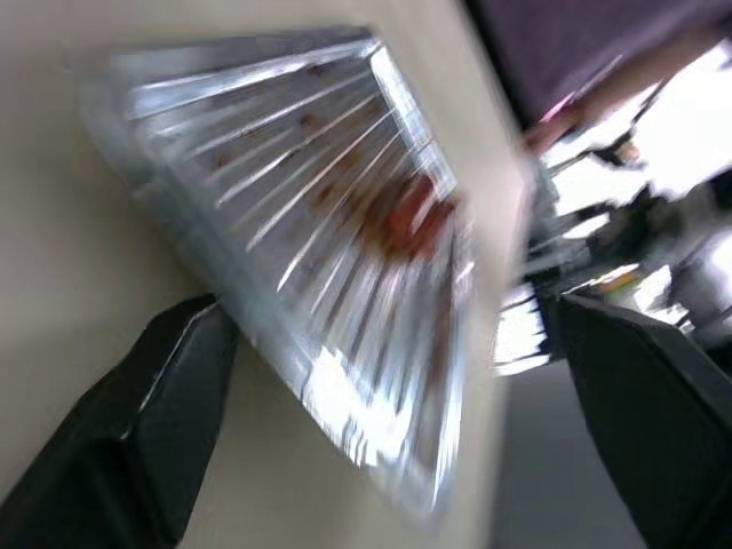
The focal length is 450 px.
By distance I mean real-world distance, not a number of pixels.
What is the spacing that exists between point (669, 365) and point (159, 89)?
0.12m

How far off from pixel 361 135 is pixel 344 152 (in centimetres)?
2.4

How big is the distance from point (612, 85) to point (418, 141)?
80.6 cm

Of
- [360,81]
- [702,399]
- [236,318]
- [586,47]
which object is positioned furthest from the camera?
[586,47]

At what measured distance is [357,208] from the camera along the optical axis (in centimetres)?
17.3

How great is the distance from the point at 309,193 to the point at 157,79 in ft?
0.18

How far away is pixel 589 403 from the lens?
85mm

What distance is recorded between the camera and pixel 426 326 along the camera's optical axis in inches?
7.50

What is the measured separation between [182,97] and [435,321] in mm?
131

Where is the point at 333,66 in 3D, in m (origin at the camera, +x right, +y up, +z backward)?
(-0.015, 0.094, -0.202)

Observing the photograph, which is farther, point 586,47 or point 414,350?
point 586,47

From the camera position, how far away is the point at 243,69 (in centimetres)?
14.2

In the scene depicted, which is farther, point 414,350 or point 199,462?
point 414,350

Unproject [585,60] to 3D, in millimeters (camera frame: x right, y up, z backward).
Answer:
(414, 410, -843)

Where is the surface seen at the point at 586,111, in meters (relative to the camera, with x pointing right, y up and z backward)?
(0.432, 0.323, -0.876)

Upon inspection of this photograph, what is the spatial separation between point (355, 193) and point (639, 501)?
0.437ft

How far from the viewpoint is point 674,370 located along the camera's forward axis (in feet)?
0.21

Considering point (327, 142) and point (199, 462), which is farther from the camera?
point (327, 142)

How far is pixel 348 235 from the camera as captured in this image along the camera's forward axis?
16.2 centimetres

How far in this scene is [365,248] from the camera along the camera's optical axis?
17.0 centimetres

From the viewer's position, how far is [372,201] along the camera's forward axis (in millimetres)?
184

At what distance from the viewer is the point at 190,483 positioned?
0.232 feet

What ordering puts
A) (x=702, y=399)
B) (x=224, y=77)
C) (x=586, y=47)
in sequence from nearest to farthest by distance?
1. (x=702, y=399)
2. (x=224, y=77)
3. (x=586, y=47)
